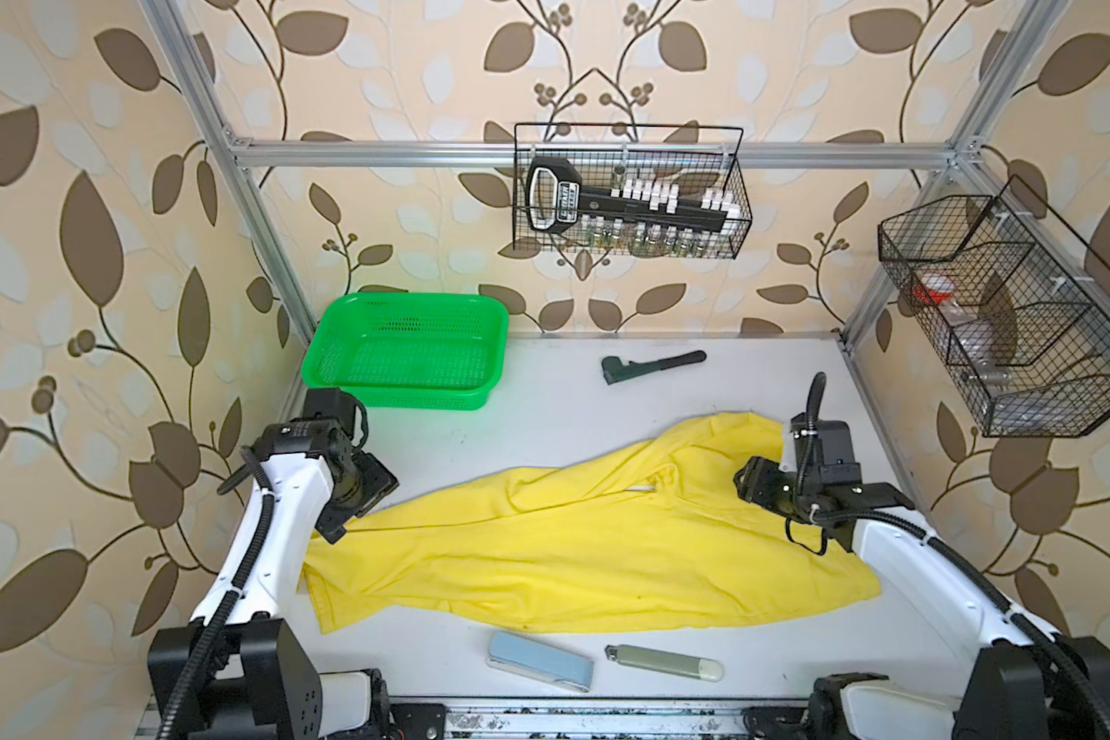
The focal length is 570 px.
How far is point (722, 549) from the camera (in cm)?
91.6
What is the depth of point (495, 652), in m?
0.779
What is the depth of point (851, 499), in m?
0.613
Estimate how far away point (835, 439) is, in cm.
67.2
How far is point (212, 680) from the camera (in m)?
0.457
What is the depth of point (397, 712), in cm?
77.5
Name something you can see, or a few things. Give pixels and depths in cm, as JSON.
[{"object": "green plastic basket", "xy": [378, 351], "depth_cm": 120.5}, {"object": "blue grey sharpening block", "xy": [511, 650], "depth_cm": 78.7}, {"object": "pale green utility knife", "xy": [673, 664], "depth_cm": 81.1}, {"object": "dark green pipe wrench", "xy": [614, 370], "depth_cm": 115.6}]
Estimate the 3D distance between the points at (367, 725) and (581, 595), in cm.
34.9
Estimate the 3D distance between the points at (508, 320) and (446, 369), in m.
0.164
